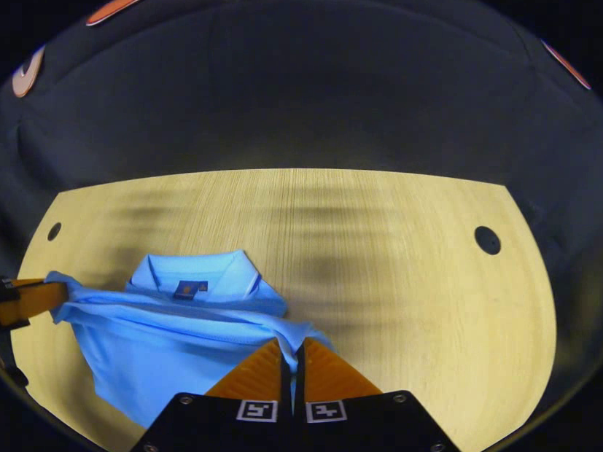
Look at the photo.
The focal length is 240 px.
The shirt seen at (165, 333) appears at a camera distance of 17.7 cm.
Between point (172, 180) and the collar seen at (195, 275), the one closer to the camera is the collar seen at (195, 275).
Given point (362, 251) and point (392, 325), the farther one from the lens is point (362, 251).
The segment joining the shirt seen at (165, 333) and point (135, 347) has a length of 5.0 cm.
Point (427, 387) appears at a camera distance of 16.3 cm.
